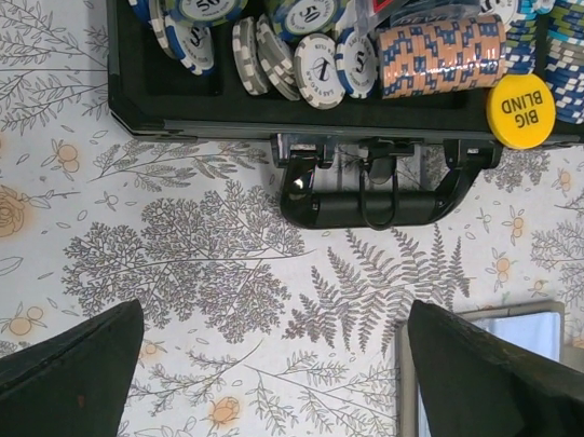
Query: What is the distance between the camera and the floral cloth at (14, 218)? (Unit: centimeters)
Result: 27
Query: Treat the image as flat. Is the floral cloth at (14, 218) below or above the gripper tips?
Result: above
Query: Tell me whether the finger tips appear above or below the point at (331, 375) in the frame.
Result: above
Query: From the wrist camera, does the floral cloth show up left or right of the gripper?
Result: left
